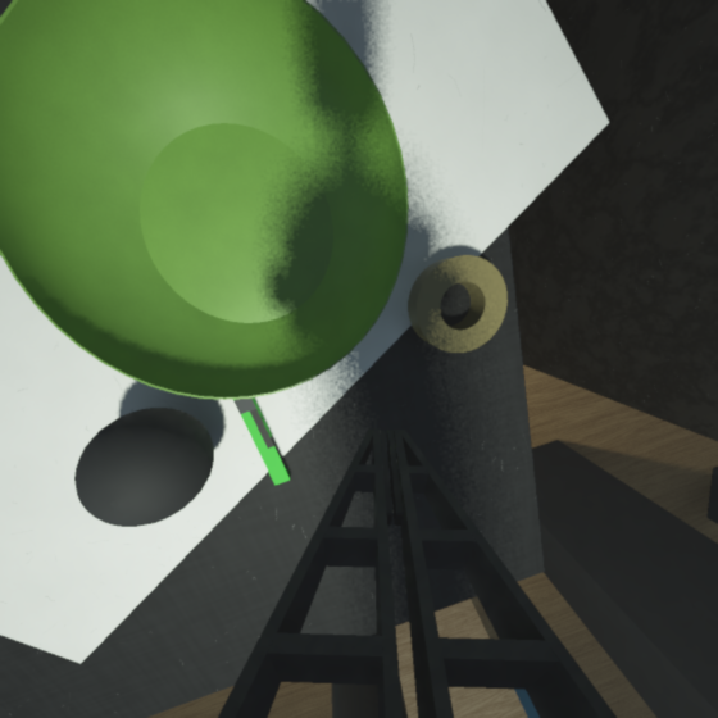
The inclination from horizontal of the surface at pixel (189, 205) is 0 deg.
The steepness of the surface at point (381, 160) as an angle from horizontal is 65 deg.
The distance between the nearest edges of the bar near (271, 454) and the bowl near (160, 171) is 2.8 cm.
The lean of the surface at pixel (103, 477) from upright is 66 deg.
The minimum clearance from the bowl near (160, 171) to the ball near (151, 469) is 2.5 cm.
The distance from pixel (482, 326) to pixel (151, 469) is 21.3 cm.
